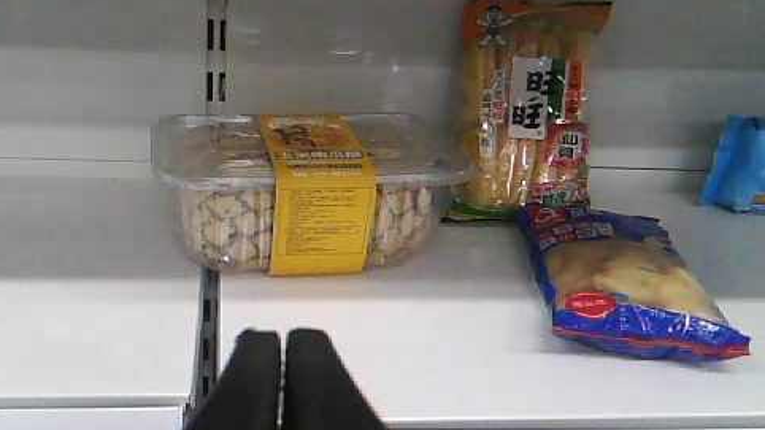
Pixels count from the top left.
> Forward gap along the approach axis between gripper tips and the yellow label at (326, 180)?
41.1 centimeters
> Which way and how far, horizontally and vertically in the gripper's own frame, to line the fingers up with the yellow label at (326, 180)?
3.4 centimeters to the right, then 12.0 centimeters down
